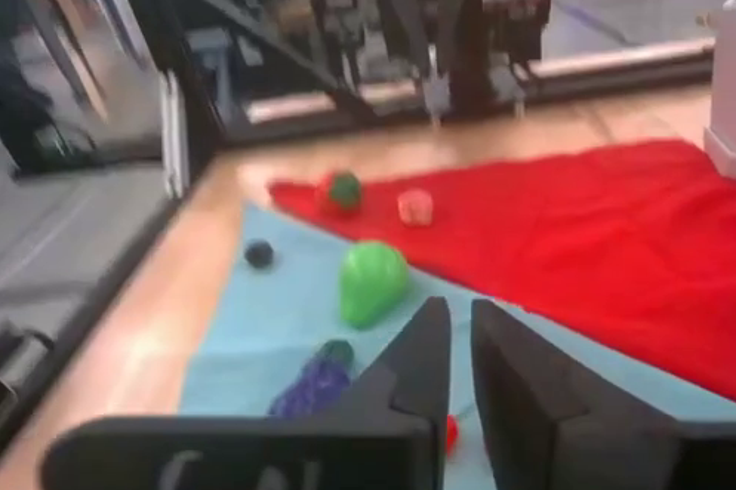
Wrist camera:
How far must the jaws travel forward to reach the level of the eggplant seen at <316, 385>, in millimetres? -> Roughly 125 millimetres.
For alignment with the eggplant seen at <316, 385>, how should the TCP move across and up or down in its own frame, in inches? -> Left: 2.5 inches, down: 4.1 inches.
